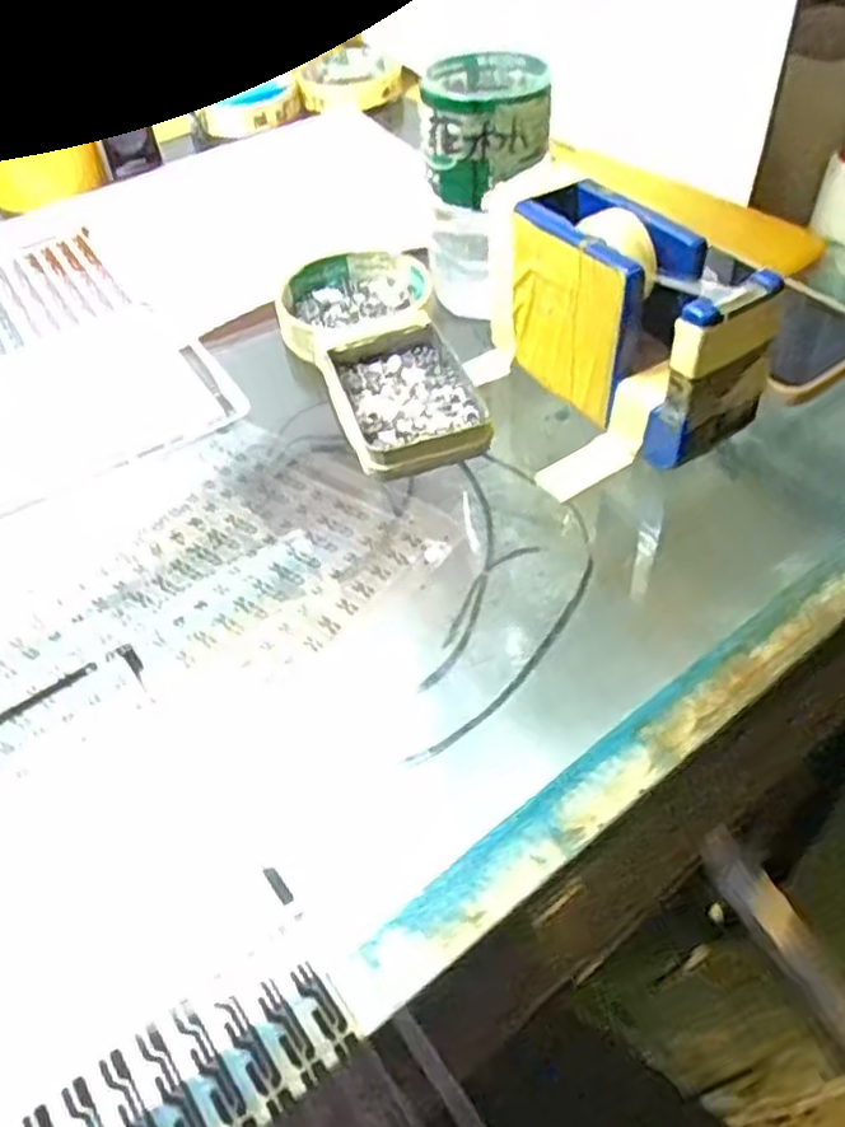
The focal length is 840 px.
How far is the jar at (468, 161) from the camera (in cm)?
42.2
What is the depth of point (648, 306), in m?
0.338
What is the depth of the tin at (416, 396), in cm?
38.9
